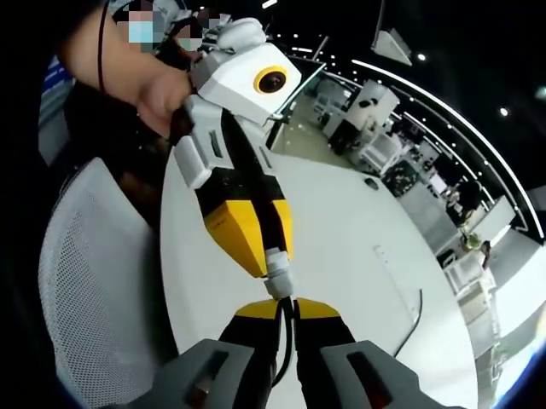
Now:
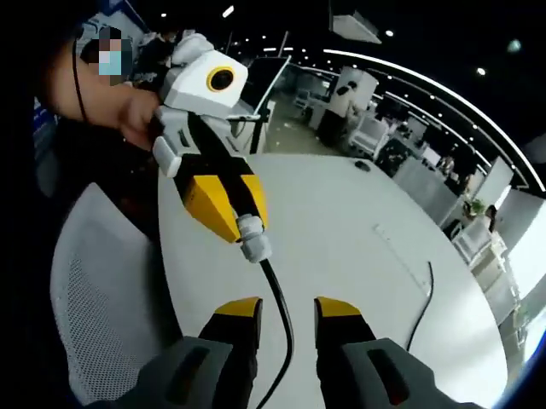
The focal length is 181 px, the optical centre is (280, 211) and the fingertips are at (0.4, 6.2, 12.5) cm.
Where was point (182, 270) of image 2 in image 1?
[179, 266]
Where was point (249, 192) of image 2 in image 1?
[280, 222]
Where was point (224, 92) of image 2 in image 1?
[270, 96]
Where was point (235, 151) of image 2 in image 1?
[268, 167]
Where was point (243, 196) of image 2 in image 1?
[273, 226]
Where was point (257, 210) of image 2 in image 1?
[285, 244]
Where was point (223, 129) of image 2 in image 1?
[257, 136]
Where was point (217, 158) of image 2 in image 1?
[251, 175]
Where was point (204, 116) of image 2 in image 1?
[238, 117]
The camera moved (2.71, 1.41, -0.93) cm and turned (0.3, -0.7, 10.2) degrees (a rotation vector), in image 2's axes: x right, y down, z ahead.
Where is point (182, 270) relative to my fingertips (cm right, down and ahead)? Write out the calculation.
In image 1: (179, 266)
Lens distortion: too large to triangulate
Depth ≈ 27.2 cm
Right of the camera ≈ -17.4 cm
Down from the camera ≈ 10.4 cm
From the fingertips = (right, down, depth) - fingertips = (-17.4, 10.4, 27.2) - (0.4, 6.2, 12.5) = (-17.8, 4.2, 14.7) cm
Between the fingers? no
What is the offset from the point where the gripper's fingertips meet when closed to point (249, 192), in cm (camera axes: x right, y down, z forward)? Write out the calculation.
In image 1: (280, 222)
Lens distortion: small
With the camera's turn undone = (280, 222) rotated by (-0.3, 0.7, -10.2) degrees = (284, 223)
Disparity in x = 284 - 249 = 35 px
Pixels from centre = 284 - 280 = 4 px
Depth = (focal length * move right - pixels from centre * move ahead) / disparity = (181 * 2.71 - 4 * (-0.93)) / 35 = (490.51 - (-3.72)) / 35 = 494.23 / 35 = 14.1 cm
Right of the camera = (x - centre x) * depth / focal length = (249 - 280) * 14.1 / 181 = -2.4 cm
Down from the camera = (y - centre y) * depth / focal length = (192 - 211) * 14.1 / 181 = -1.5 cm
From the fingertips = (right, down, depth) - fingertips = (-2.4, -1.5, 14.1) - (0.4, 6.2, 12.5) = (-2.8, -7.7, 1.6) cm
Between the fingers? no
